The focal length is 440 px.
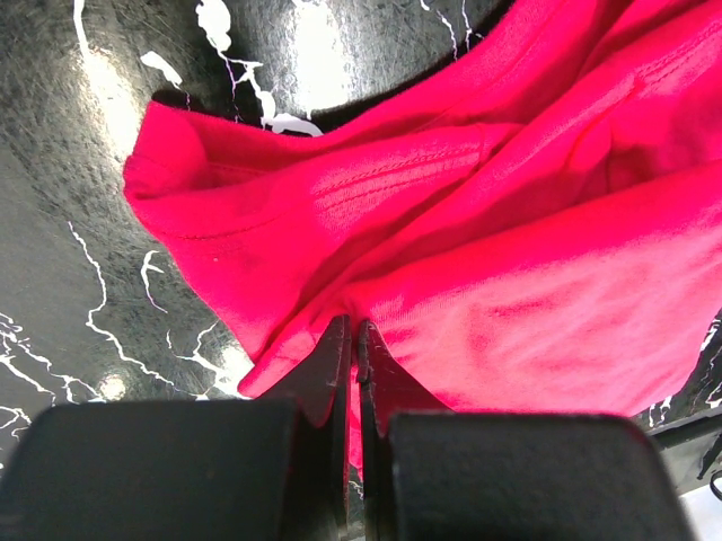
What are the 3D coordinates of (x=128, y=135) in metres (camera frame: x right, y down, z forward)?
(-0.070, -0.041, 0.129)

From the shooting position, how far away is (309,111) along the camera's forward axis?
14.0 cm

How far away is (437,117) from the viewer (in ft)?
0.475

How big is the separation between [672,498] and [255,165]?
0.421 feet

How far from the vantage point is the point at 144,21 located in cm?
11.5

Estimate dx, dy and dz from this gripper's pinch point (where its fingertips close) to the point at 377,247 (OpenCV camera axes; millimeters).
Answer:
(7, -29, 9)

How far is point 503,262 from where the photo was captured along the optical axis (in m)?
0.151

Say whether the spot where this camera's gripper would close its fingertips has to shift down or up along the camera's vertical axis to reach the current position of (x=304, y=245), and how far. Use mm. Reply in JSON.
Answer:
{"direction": "up", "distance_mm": 29}

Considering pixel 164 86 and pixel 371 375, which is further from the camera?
pixel 164 86

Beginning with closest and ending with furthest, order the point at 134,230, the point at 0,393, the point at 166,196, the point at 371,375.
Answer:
1. the point at 371,375
2. the point at 166,196
3. the point at 134,230
4. the point at 0,393

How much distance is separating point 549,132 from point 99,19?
0.443 feet

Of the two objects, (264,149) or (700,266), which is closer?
(264,149)

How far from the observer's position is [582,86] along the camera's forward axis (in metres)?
0.141

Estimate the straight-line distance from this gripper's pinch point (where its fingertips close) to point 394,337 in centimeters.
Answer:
1.8

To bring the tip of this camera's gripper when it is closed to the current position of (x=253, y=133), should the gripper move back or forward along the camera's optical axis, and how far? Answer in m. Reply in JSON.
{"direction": "back", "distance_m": 0.018}

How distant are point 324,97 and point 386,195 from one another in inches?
1.44

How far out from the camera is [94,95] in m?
0.121

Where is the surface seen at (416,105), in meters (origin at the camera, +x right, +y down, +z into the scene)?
(0.018, -0.055, 0.142)

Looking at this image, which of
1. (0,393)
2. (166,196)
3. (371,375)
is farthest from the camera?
(0,393)

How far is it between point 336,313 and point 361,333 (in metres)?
0.026

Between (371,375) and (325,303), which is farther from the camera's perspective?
(325,303)

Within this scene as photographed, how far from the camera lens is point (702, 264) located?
0.172 meters

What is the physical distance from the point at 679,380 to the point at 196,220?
0.840ft

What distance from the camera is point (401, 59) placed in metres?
0.139

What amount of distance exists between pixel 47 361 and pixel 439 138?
16.4 centimetres

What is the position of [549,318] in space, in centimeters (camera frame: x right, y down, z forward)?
(7.6, 1.8, 17.8)

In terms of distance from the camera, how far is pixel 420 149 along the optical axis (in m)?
0.138
